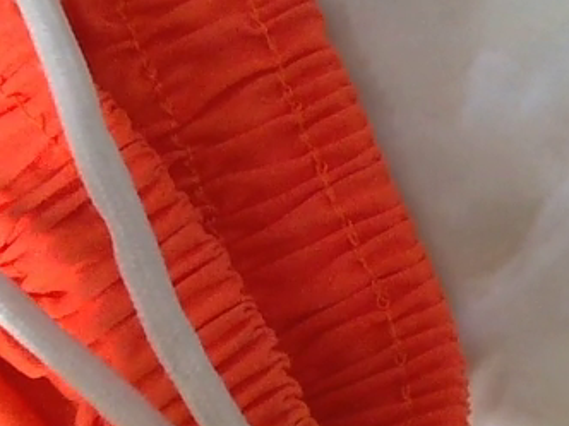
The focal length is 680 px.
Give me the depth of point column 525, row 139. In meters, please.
0.094m
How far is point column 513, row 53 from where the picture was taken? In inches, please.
3.7in
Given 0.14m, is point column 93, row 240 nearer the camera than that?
yes
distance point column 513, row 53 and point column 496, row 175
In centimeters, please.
1.7cm
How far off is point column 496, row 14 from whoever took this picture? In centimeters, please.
9.4cm
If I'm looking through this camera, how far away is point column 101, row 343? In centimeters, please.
8.8cm
